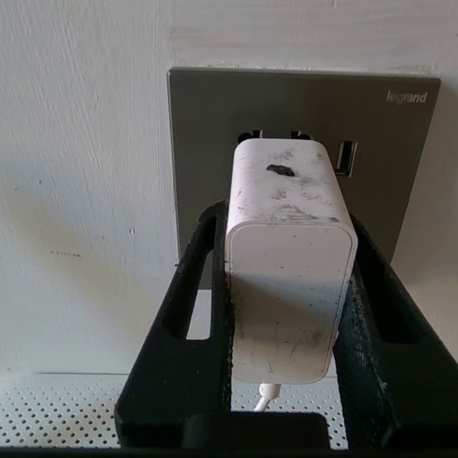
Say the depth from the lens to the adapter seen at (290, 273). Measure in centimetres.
about 10 centimetres
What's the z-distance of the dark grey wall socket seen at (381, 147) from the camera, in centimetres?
about 14 centimetres
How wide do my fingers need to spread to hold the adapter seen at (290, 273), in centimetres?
about 3 centimetres
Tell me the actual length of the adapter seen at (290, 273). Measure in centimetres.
about 7 centimetres
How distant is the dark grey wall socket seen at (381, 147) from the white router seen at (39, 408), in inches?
about 8 inches
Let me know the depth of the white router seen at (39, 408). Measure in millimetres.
about 198 millimetres
